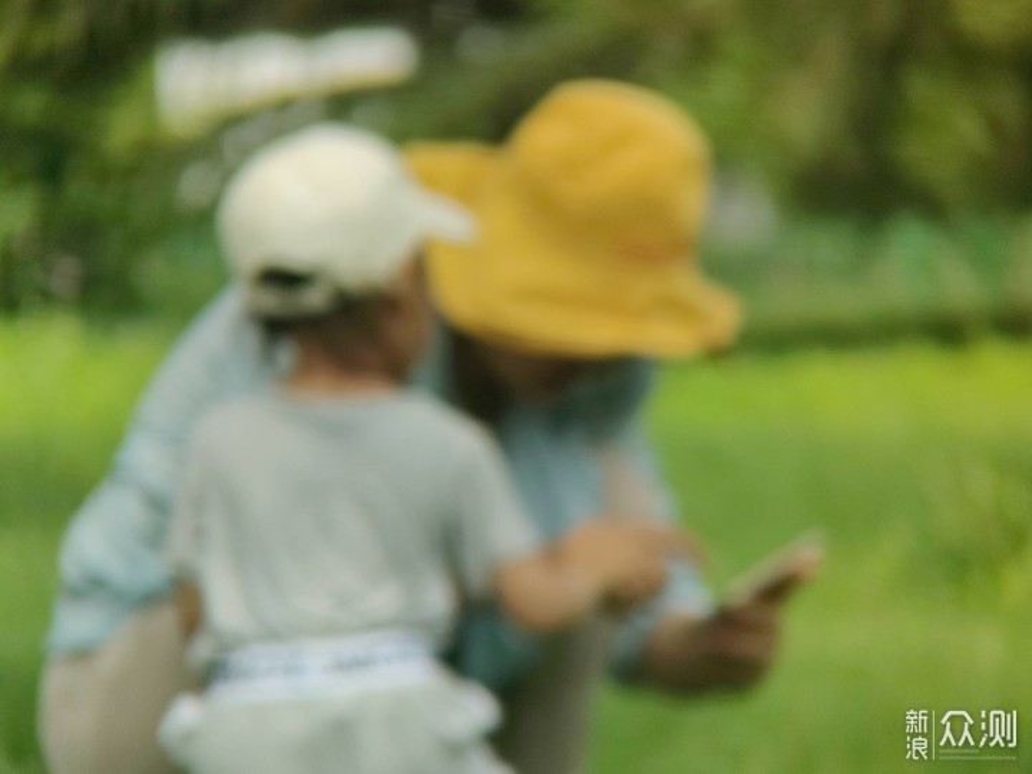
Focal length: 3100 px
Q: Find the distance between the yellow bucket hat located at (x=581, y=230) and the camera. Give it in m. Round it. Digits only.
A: 2.8
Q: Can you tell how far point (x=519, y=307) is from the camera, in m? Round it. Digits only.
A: 2.7
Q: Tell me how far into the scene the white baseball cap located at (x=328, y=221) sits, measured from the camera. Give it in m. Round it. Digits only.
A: 2.6
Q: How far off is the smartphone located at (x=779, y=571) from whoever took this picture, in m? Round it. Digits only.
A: 2.7
